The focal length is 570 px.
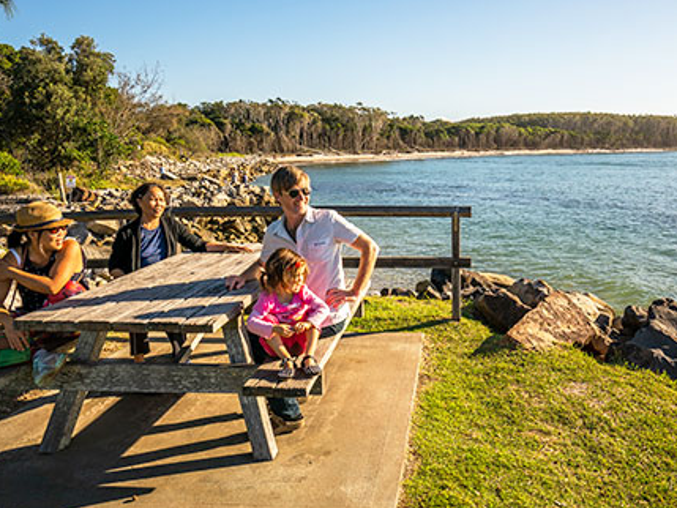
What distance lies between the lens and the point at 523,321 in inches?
216

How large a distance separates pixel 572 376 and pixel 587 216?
21.2 metres

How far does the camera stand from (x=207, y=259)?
4955 mm

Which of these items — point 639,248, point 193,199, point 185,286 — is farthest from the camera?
point 193,199

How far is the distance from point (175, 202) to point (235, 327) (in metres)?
22.8

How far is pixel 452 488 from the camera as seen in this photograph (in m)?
3.15

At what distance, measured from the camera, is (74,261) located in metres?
3.98

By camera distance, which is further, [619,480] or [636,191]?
[636,191]

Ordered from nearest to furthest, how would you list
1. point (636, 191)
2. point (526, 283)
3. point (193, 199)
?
1. point (526, 283)
2. point (193, 199)
3. point (636, 191)

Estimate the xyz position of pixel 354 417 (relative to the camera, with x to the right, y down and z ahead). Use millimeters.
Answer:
(126, 1137, 3963)

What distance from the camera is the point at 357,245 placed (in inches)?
153

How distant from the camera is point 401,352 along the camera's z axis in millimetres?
5161

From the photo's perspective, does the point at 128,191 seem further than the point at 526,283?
Yes

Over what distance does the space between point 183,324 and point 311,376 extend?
0.71 m

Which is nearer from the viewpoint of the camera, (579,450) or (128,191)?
(579,450)

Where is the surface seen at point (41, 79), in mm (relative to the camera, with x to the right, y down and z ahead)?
(-12669, -7578, 27915)

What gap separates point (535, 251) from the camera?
1569 centimetres

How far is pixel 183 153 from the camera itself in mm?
63877

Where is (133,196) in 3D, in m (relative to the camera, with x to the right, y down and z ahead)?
(-1.58, -0.45, 4.89)

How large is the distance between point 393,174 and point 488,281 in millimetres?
58092

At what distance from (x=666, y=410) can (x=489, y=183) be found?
45.9 meters

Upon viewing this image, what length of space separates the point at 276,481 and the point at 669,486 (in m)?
2.31

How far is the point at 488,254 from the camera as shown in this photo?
1546 cm
